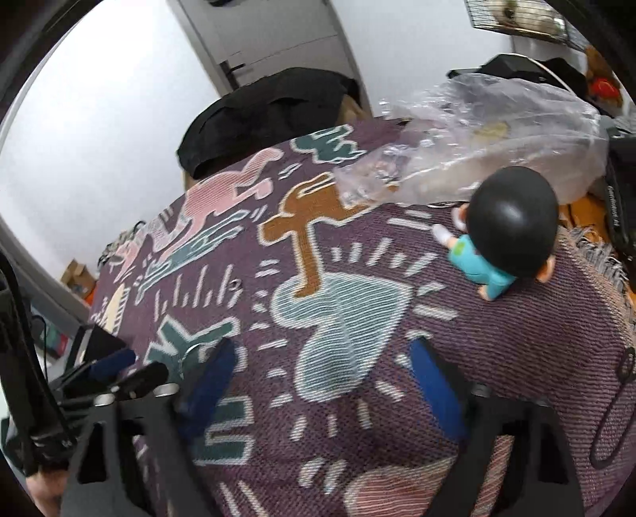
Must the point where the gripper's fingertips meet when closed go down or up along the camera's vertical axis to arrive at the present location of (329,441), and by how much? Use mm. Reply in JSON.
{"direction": "down", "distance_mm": 66}

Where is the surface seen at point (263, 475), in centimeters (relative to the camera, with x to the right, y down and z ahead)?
(-3.8, 13.4, 11.8)

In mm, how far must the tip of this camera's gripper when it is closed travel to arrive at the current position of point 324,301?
66

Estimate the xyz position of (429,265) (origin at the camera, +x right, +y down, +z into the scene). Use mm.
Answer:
(84, -6, 179)

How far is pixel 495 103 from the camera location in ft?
0.496

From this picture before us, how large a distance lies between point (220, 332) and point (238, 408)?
0.077 metres

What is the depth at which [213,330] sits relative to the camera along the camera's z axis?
0.215 m

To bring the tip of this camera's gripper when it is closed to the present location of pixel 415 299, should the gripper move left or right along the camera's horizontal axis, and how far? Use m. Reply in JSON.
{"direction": "right", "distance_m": 0.066}

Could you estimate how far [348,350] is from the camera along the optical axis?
0.529 ft

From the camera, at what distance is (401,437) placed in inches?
4.43

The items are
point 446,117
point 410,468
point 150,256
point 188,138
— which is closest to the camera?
point 410,468

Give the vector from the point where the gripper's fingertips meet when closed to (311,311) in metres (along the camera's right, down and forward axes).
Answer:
(-0.009, -0.007, 0.062)

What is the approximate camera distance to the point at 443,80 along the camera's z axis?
0.611 metres

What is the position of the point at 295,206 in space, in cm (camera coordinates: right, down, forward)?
(-3.2, -8.1, 29.0)

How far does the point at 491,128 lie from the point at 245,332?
296mm

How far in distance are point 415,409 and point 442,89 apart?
336 mm

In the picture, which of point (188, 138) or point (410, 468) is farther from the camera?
point (188, 138)

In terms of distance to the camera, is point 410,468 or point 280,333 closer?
point 410,468

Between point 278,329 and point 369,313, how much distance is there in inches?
2.89

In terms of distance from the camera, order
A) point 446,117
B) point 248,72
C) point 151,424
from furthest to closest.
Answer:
point 248,72 → point 446,117 → point 151,424

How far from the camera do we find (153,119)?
1077 millimetres

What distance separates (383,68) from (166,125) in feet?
4.482

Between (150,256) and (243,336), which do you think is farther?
(150,256)

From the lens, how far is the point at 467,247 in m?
0.148

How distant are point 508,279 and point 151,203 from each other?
2.036 m

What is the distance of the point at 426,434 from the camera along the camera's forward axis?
0.108 metres

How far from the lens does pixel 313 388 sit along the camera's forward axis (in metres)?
0.152
